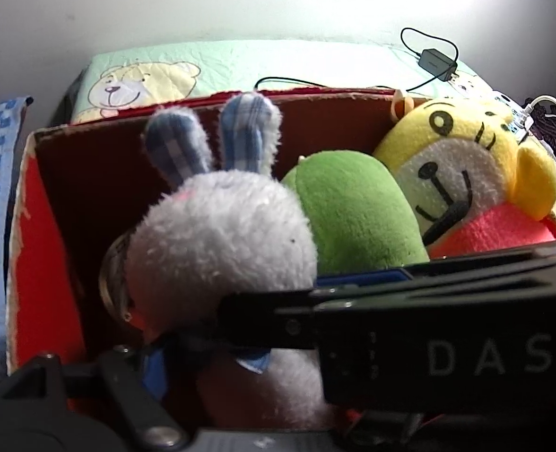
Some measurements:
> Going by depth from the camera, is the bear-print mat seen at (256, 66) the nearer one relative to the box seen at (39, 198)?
no
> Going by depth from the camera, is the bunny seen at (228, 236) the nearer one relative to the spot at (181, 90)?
yes
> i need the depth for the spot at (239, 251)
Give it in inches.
around 4.4 in
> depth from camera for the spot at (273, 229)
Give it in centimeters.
around 11.7 cm
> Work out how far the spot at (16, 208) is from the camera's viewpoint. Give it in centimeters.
around 11.4 cm
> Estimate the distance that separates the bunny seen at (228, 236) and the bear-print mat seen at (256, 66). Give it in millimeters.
around 442 mm
